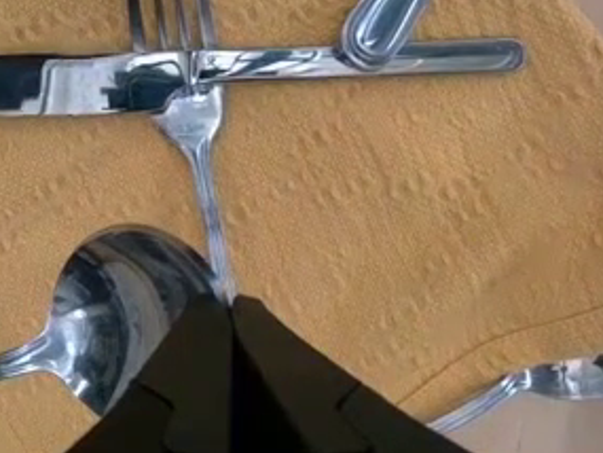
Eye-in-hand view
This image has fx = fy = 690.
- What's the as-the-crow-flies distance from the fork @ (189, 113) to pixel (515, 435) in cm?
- 16.6 cm.
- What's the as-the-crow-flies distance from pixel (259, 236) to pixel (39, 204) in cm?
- 7.6 cm.
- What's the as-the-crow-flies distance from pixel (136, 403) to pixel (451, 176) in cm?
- 19.5 cm.
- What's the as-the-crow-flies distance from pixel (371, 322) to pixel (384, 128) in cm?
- 6.7 cm.
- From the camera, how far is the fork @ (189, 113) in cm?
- 22.5 cm.
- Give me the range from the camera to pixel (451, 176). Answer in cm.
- 24.9 cm.
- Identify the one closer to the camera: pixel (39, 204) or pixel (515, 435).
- Pixel (39, 204).
